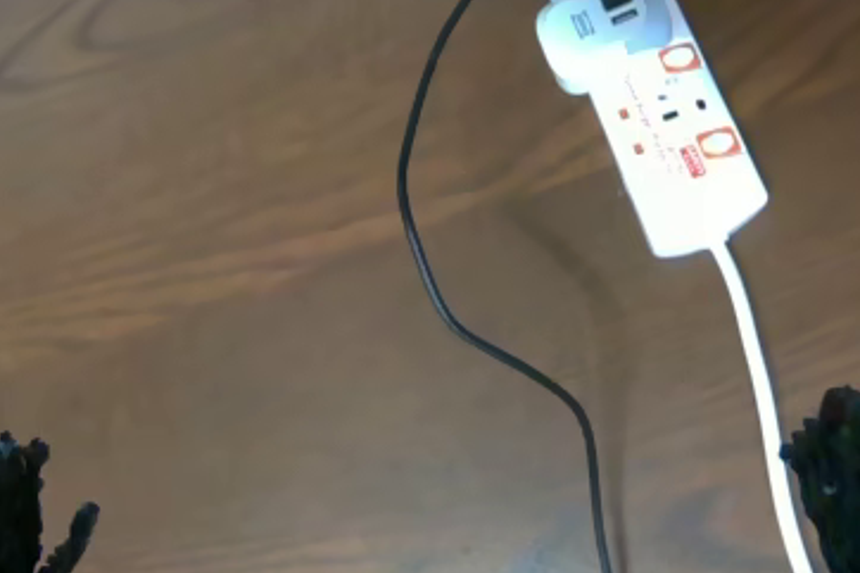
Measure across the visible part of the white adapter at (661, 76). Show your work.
Real span ≈ 6.6 cm
Edge pixels: (597, 109), (705, 55)
Span in pixels = √((705 − 597)² + (109 − 55)²) = 121 px
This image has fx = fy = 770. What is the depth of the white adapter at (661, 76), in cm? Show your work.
Distance = focal length × real span ÷ span in pixels = 770 × 6.6 ÷ 121 = 42.0 cm
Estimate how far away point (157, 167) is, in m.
0.560
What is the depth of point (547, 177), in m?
0.463
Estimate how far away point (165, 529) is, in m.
0.486
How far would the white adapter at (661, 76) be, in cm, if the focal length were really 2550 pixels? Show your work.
Distance = focal length × real span ÷ span in pixels = 2550 × 6.6 ÷ 121 = 139.1 cm
